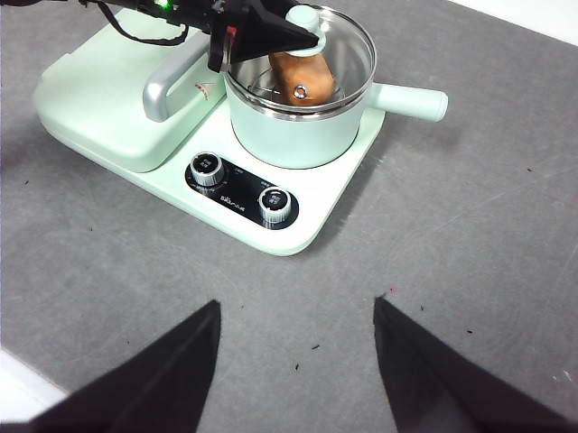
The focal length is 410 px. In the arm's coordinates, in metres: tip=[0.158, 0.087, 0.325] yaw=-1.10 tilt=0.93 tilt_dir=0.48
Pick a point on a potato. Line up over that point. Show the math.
Potato: pixel (300, 78)
Spot straight below the gripper: (297, 422)
Offset right in the picture ≈ 0.000 m
Offset up in the picture ≈ 0.297 m
Picture right, in the arm's axes = (cos(yaw), sin(yaw)) = (cos(-1.10), sin(-1.10)) = (0.454, -0.891)
Picture up, in the arm's axes = (-sin(yaw), cos(yaw)) = (0.891, 0.454)
Move = offset right × picture right + offset up × picture up = 0.000 × (0.454, -0.891) + 0.297 × (0.891, 0.454) = (0.265, 0.135) m
Goal = tip + move = (0.158, 0.087) + (0.265, 0.135) = (0.423, 0.222) m
Distance to move = √(0.265² + 0.135²) = 0.297 m
Already lined up (within 0.02 m)? 0.297 ≥ 0.02, so no
